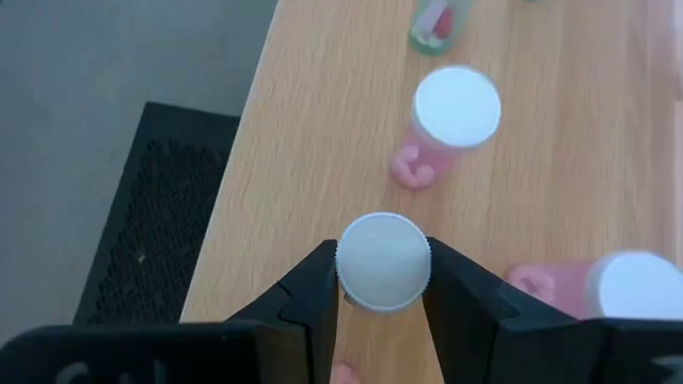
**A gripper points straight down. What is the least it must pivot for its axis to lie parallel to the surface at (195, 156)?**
About 88 deg.

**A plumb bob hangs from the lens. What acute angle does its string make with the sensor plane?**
About 77 deg.

